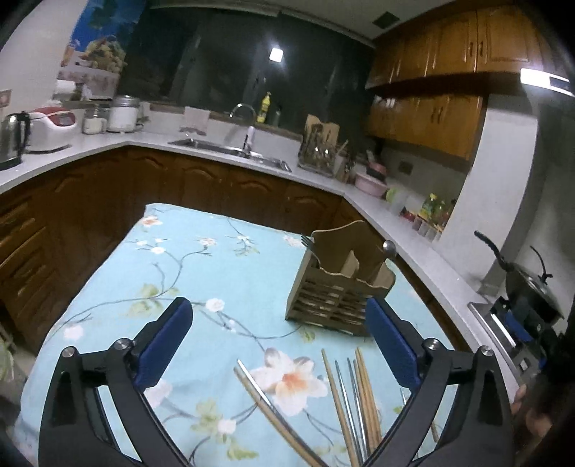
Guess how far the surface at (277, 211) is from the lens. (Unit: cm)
137.6 cm
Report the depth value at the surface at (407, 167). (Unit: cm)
149.0 cm
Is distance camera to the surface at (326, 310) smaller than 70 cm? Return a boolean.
true
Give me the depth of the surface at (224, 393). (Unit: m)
0.212 m
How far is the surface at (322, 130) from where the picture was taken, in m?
1.493 m
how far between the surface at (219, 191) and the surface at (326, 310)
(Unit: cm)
110.9 cm
